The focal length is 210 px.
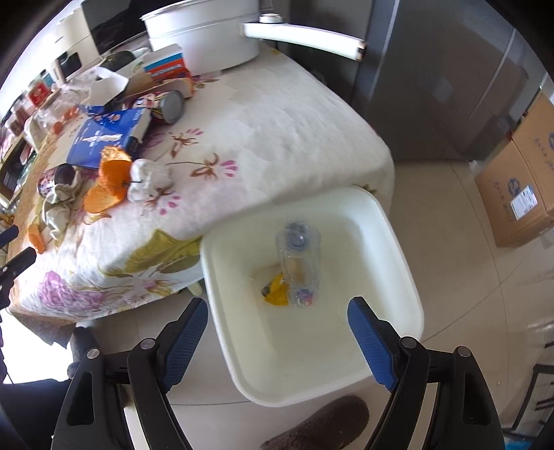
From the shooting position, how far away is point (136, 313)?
44.4cm

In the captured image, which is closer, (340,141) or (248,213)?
(248,213)

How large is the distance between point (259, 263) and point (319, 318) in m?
0.180

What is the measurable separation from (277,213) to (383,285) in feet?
0.570

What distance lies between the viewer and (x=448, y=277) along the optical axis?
47.4 cm

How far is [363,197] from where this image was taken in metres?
0.249

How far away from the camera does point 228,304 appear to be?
230 mm

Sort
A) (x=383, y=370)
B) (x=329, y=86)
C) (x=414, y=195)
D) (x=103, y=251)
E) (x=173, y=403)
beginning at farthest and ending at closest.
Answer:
(x=414, y=195), (x=329, y=86), (x=173, y=403), (x=103, y=251), (x=383, y=370)

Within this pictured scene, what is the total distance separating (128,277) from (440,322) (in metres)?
0.697

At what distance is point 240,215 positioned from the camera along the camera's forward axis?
0.193 metres

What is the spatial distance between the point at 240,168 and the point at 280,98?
0.149m

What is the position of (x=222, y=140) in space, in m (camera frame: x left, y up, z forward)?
(0.065, 0.120, 0.223)

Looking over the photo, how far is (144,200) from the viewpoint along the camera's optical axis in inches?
7.64

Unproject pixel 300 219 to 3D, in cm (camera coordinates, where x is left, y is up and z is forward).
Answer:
(-2.9, 3.3, 28.4)

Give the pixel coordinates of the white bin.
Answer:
(398,242)

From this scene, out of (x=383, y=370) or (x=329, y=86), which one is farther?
(x=329, y=86)

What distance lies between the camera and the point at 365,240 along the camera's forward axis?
28.8cm

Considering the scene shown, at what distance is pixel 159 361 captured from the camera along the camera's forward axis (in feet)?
0.202
